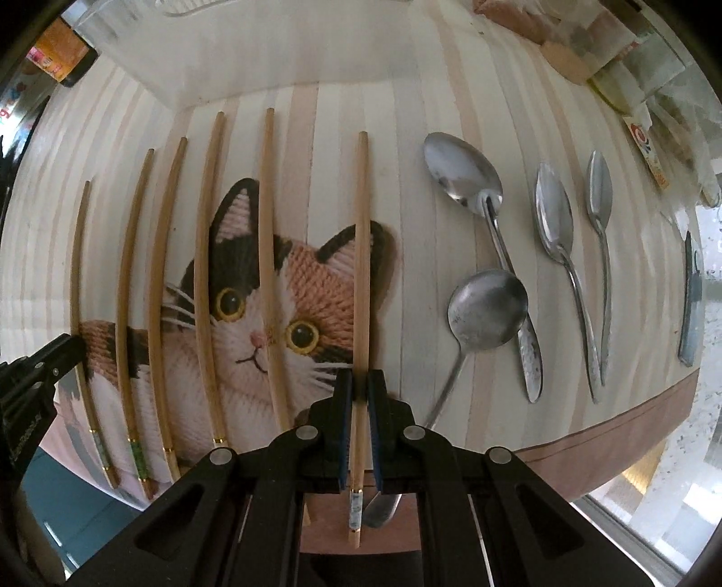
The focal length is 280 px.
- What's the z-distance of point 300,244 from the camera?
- 0.123 m.
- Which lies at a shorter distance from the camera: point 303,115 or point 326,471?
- Point 326,471.
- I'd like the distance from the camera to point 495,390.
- 0.139 m.
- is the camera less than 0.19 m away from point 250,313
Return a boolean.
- True
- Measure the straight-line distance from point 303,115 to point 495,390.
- 0.186 m.
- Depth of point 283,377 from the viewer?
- 0.120 m.
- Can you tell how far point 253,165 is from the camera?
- 0.121 m.
